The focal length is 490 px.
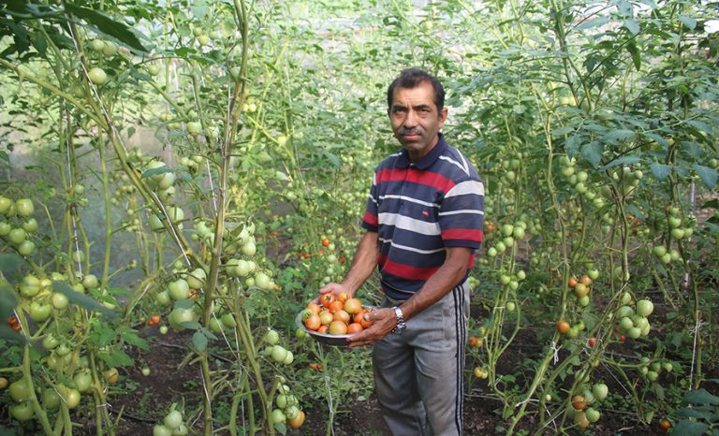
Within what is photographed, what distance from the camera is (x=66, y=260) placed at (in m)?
1.75

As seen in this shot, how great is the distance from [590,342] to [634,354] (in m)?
1.05

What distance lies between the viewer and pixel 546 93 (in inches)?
96.7

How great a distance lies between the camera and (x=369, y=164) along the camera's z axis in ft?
10.9

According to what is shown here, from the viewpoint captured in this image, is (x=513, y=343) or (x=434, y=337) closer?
(x=434, y=337)

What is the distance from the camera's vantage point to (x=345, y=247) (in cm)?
354

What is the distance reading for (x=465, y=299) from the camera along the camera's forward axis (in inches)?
79.7

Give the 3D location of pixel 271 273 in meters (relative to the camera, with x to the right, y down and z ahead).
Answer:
(-0.28, 0.18, 1.56)

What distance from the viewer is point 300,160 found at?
3.21 metres

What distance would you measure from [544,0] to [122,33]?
2293 mm

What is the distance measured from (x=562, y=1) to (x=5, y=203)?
6.83 feet

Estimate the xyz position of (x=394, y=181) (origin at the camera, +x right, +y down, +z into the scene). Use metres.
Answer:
(0.14, -0.15, 2.01)

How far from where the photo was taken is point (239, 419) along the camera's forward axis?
253 centimetres

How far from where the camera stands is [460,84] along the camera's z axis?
7.90 ft

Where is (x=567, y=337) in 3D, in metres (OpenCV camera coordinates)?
(1.00, 0.57, 2.33)

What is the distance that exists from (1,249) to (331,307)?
1082mm

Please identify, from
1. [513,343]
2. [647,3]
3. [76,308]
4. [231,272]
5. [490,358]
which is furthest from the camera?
[513,343]

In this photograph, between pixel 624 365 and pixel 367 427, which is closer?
pixel 624 365

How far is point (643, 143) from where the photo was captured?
172 cm

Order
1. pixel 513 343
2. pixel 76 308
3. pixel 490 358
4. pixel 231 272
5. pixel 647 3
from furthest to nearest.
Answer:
pixel 513 343, pixel 490 358, pixel 76 308, pixel 647 3, pixel 231 272

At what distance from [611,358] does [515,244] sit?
0.68 m

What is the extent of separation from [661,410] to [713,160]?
130 centimetres

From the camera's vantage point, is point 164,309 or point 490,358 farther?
point 164,309
